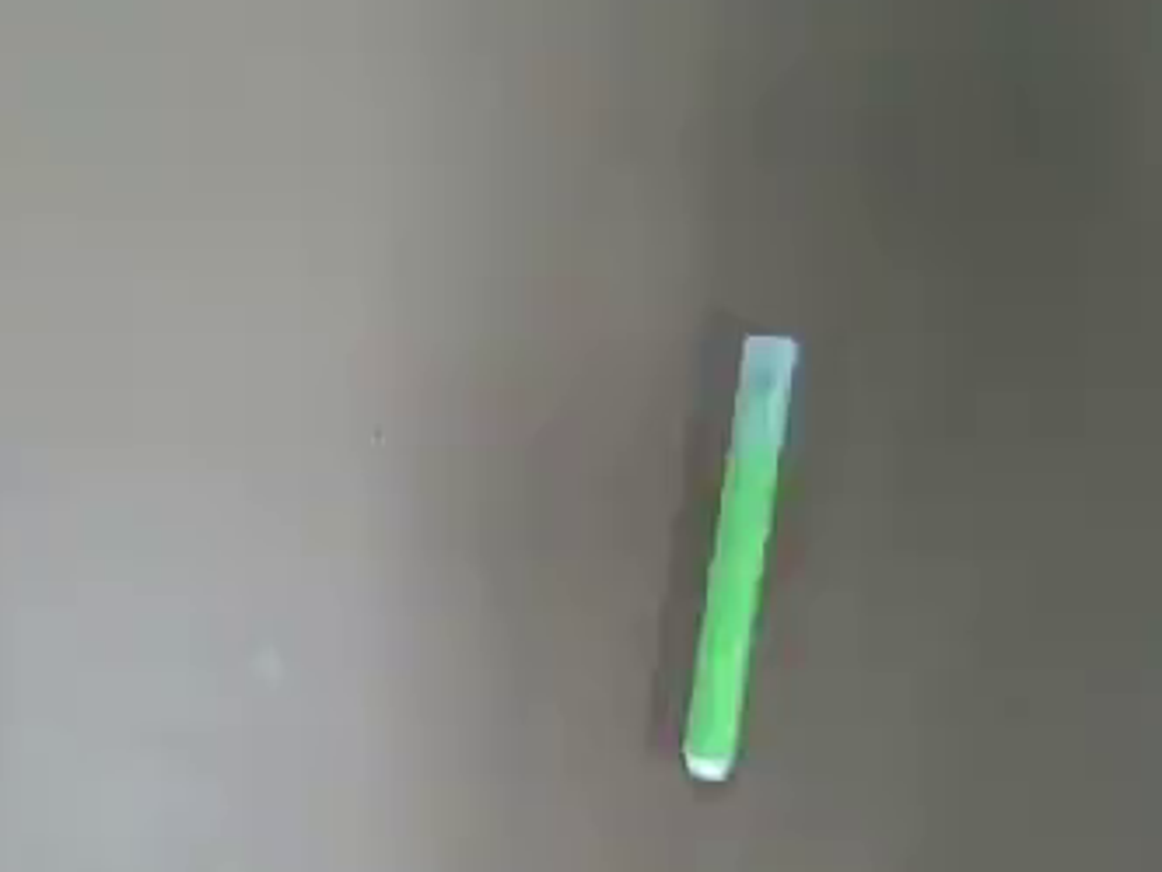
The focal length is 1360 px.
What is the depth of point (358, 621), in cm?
41.9
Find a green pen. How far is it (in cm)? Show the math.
Position in the image: (768, 358)
Endpoints: (705, 780), (772, 337)
Size in the image = √((772 - 705)² + (780 - 337)²) = 448 px
True size ≈ 13.4 cm
Distance = focal length · true size / size in the image = 1360 · 13.4 / 448 = 40.7 cm
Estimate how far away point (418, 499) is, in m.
0.413
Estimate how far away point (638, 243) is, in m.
0.398
